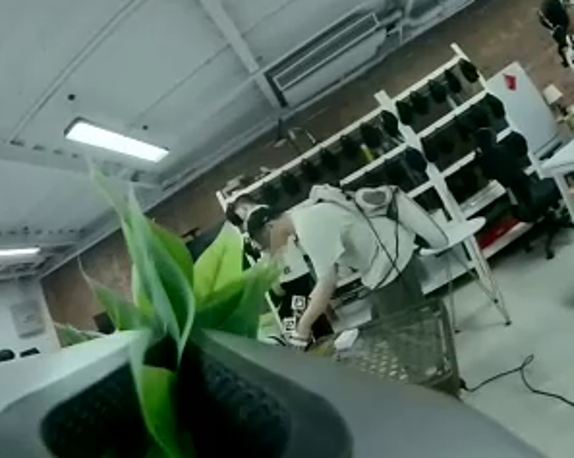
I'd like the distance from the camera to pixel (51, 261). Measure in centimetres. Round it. The distance from the camera to pixel (51, 261) is 414 centimetres.
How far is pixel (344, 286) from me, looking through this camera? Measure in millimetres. In this image, the depth of pixel (344, 286) is roughly 3066 millimetres.
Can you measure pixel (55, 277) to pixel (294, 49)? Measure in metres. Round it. From pixel (55, 277) to pixel (294, 49) it is 5.55 metres.
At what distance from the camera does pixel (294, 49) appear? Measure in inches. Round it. Pixel (294, 49) appears at a camera distance of 104 inches.
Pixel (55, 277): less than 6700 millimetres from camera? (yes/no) Yes
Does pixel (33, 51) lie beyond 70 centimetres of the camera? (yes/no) Yes
